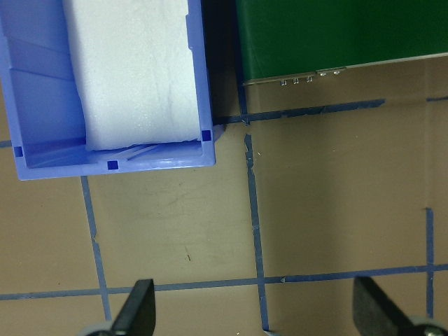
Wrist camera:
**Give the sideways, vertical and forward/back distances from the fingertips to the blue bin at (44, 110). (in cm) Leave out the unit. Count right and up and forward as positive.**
-21.4, 10.0, 20.8

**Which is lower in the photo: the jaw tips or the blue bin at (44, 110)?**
the jaw tips

